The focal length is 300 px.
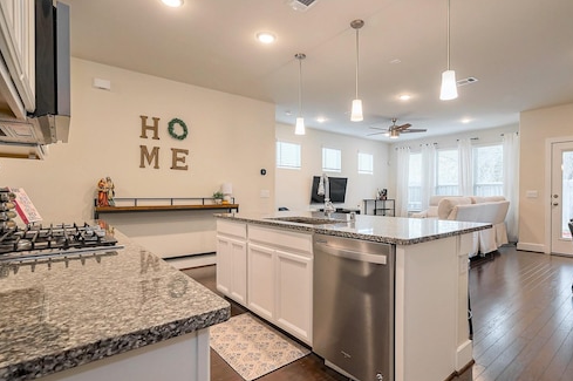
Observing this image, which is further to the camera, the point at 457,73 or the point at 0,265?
the point at 457,73

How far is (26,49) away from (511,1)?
3084 millimetres

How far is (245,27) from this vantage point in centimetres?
292

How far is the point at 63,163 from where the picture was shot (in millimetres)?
3795

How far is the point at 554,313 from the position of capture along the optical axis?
2.58 m

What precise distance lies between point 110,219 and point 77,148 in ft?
3.02

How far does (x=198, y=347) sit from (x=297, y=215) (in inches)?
91.5

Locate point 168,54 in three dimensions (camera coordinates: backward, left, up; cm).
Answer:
(-359, 131, 153)

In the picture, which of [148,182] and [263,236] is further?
[148,182]

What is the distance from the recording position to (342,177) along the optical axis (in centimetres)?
806

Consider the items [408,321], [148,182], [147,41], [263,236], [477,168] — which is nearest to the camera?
[408,321]

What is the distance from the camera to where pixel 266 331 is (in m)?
2.48

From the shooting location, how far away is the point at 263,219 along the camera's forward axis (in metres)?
2.64

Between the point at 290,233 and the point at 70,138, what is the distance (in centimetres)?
307

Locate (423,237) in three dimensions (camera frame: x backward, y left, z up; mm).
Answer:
(-1516, -721, -245)

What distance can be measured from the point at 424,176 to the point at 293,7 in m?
6.71

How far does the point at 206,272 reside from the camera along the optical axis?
14.2 ft

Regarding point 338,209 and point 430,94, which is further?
point 338,209

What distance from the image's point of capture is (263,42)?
3203 millimetres

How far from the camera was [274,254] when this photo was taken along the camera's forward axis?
2.41 m

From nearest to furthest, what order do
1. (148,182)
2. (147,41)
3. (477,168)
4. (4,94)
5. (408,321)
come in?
(4,94) < (408,321) < (147,41) < (148,182) < (477,168)

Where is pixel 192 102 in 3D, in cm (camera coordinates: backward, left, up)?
(-460, 133, 128)

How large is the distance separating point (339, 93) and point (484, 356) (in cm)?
385
